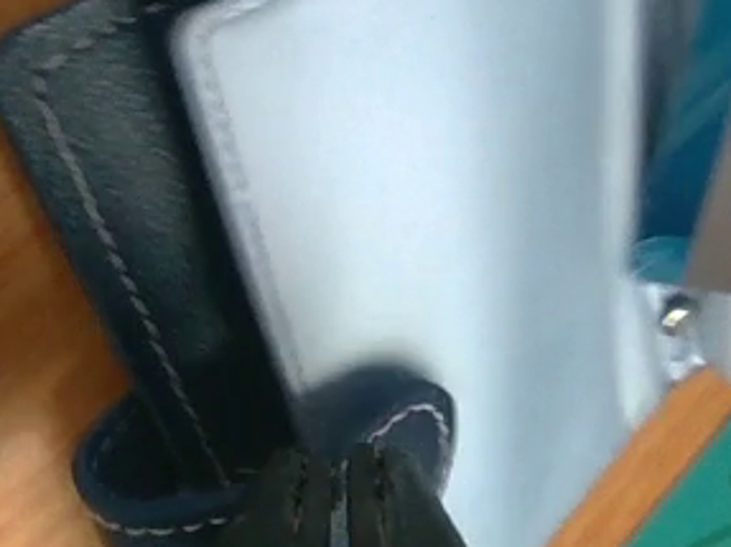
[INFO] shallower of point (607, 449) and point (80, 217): point (80, 217)
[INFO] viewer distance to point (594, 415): 15.2 cm
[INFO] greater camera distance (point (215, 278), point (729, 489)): point (729, 489)
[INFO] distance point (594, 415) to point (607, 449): 1.0 cm
